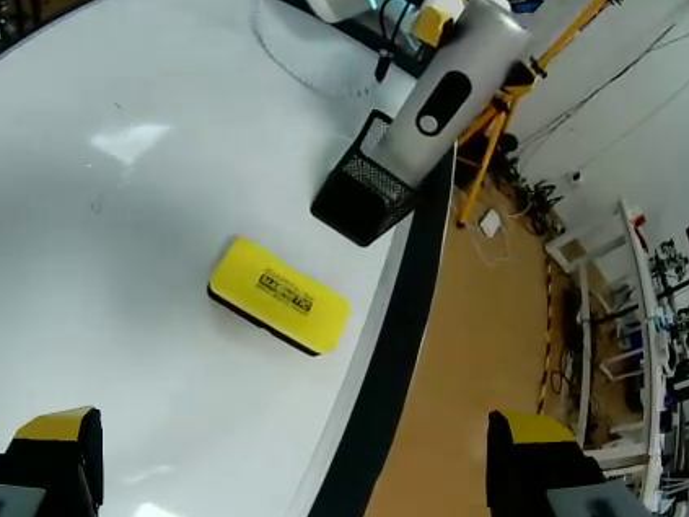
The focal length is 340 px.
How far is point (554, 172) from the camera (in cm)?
205.5
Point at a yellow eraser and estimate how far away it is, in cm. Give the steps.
Location: (259, 287)
Endpoints: (220, 263), (341, 335)
Size in pixels = √((341 - 220)² + (335 - 263)²) = 141 px
True size ≈ 11.1 cm
Depth = focal length × true size / size in pixels = 340 × 11.1 / 141 = 26.8 cm
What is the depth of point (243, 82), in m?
0.384
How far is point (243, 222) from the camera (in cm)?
30.6
